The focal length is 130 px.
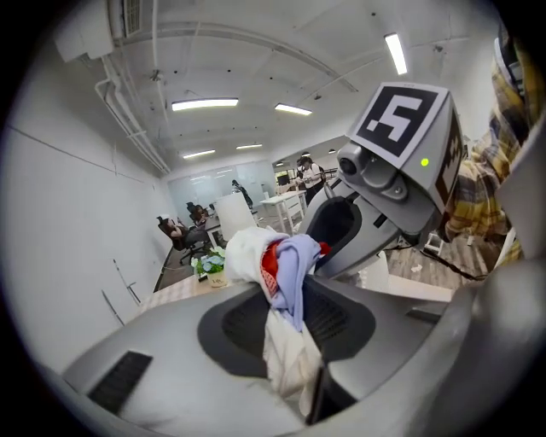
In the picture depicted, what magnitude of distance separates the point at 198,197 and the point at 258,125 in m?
3.926

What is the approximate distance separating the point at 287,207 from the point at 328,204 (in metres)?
1.552

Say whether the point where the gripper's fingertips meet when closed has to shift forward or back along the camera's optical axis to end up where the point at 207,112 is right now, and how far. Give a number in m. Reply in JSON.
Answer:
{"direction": "forward", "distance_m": 2.652}

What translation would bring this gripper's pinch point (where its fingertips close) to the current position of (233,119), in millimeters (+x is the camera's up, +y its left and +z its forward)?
(3388, 1711, 3604)

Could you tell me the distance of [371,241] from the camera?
8.6 centimetres

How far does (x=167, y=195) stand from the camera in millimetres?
3969

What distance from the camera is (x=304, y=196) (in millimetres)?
2803

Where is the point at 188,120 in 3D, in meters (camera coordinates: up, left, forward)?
(2.771, 2.751, 2.744)

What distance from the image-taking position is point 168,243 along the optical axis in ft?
9.635

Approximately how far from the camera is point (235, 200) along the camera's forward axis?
494 millimetres

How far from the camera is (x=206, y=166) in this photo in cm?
470.0

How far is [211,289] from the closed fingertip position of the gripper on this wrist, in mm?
611

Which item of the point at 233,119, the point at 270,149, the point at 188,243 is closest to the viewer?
the point at 188,243

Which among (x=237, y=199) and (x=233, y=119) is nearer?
(x=237, y=199)

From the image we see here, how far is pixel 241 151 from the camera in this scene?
17.358ft

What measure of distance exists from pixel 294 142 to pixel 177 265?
18.681 feet

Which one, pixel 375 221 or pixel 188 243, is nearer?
pixel 375 221

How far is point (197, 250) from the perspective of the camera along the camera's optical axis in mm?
2524

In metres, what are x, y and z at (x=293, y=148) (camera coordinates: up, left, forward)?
(2.846, -0.506, 5.124)

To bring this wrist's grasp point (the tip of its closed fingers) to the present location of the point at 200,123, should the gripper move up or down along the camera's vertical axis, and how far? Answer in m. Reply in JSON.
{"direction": "up", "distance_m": 2.987}

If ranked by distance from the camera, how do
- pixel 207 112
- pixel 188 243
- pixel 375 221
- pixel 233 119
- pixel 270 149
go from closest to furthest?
pixel 375 221 → pixel 188 243 → pixel 207 112 → pixel 233 119 → pixel 270 149

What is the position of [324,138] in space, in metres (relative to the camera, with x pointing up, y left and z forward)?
(2.736, -1.515, 4.060)

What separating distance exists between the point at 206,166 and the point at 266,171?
2.709m

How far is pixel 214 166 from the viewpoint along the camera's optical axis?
4856mm

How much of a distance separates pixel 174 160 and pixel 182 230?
12.825 ft

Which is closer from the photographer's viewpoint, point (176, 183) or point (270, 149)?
point (176, 183)

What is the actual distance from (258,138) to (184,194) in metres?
4.070
